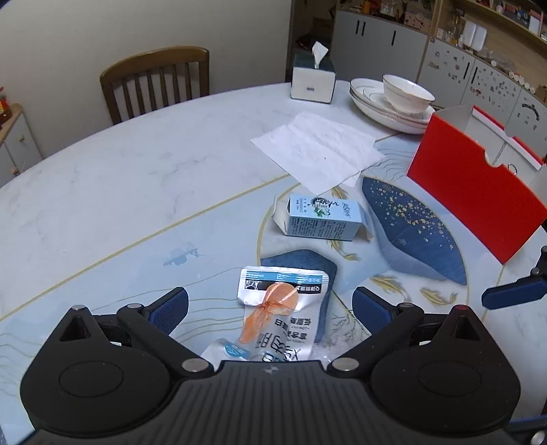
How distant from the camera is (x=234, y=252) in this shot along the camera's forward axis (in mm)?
242

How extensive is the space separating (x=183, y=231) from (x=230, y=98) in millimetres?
345

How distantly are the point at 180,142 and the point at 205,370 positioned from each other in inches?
14.33

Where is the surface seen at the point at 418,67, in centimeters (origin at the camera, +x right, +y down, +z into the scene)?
(118.2, -129.1, 150.6)

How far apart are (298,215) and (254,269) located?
0.064 metres

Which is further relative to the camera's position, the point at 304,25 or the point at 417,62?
the point at 304,25

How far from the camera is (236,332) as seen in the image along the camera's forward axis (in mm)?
193

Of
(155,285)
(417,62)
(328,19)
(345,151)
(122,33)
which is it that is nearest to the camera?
(155,285)

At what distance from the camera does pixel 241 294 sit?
20.3cm

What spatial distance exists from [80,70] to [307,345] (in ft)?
3.693

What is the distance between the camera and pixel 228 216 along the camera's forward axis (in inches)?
10.64

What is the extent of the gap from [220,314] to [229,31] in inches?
46.95

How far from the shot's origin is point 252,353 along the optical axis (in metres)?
0.158

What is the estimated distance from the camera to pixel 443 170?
0.286m

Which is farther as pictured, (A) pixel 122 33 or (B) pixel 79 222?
(A) pixel 122 33

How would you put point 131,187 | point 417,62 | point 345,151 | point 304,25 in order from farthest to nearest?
point 304,25 > point 417,62 > point 345,151 > point 131,187

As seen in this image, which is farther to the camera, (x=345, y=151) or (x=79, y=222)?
(x=345, y=151)

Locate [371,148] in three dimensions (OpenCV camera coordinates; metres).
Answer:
(0.162, -0.128, 0.379)

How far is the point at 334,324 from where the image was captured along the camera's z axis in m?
0.201

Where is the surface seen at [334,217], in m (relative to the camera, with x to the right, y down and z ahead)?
(0.059, -0.010, 0.235)

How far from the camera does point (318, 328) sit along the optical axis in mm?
198

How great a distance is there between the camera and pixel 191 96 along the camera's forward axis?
974 mm

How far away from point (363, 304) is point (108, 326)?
0.120m
